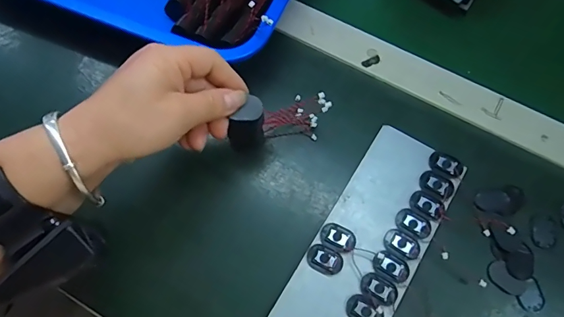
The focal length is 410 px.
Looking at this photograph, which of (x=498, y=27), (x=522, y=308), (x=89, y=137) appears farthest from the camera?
(x=498, y=27)

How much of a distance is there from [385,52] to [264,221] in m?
0.20

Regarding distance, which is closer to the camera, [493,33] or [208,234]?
[208,234]

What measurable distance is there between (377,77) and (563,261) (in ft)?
0.71

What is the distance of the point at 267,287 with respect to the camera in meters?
0.32

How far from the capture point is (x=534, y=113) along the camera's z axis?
37.2 cm

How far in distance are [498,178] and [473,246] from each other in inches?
2.56

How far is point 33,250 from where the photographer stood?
0.25 m

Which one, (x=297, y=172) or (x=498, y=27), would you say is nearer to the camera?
(x=297, y=172)

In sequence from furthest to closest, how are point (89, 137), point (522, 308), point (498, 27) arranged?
1. point (498, 27)
2. point (522, 308)
3. point (89, 137)

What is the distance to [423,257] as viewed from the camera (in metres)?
0.32

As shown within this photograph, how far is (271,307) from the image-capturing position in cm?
31.0

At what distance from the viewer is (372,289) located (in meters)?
0.31

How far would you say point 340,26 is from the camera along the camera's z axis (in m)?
0.41

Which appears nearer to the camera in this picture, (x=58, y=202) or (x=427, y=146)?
(x=58, y=202)

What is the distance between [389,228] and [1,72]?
0.39 m

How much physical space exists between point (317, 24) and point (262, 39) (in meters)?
0.10

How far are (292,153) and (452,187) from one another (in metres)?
0.14

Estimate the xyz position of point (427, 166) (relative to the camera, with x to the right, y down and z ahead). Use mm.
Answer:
(124, 7, 345)

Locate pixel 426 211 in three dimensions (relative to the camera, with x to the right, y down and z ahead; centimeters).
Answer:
(11.8, 4.3, 33.2)

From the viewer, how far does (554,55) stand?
47.3 centimetres

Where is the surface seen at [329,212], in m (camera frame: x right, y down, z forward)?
(0.039, 0.045, 0.336)

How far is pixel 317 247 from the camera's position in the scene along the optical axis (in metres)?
0.32
